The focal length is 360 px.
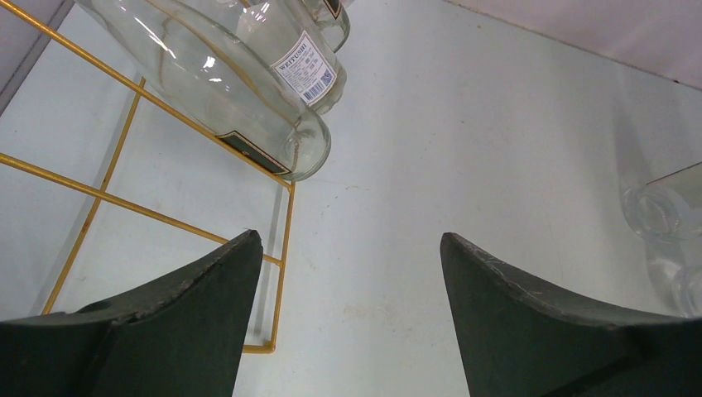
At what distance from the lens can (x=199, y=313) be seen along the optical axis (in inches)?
3.61

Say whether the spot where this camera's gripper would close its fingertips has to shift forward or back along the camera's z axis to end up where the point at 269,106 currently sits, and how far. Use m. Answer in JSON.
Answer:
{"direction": "forward", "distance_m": 0.189}

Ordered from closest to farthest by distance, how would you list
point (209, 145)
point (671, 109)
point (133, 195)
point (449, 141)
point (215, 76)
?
point (215, 76) → point (133, 195) → point (209, 145) → point (449, 141) → point (671, 109)

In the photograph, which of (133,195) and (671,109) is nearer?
(133,195)

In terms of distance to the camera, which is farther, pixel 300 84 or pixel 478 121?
pixel 478 121

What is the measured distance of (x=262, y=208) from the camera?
0.394 metres

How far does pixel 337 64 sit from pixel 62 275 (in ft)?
1.122

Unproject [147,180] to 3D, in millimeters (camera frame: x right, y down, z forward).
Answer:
(-217, -20, 373)

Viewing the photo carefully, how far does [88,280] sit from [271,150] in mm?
207

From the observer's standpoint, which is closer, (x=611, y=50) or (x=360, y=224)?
(x=360, y=224)

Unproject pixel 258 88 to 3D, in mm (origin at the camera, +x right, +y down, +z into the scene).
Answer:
(-86, -100, 323)

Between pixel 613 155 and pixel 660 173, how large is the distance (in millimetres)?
95

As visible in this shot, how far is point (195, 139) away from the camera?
1.322 ft

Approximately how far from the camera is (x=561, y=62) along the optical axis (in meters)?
0.639

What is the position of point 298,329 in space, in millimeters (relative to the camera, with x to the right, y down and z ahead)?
(-56, 131, 357)

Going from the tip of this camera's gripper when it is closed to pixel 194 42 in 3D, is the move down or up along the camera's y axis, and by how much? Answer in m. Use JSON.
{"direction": "up", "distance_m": 0.136}

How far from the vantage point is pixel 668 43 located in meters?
0.661

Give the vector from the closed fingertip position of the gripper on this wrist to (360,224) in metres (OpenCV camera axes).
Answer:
(0.011, 0.012, 0.268)

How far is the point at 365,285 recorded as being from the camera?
1.283ft

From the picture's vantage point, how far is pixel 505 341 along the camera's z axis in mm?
87

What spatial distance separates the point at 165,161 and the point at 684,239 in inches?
29.27

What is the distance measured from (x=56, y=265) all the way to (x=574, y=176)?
0.651m

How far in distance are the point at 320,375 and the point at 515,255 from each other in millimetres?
283

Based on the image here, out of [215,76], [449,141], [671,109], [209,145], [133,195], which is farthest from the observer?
[671,109]

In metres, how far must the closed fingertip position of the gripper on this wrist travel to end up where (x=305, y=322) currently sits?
0.242

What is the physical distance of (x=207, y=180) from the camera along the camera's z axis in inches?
15.31

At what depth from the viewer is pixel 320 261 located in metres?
0.388
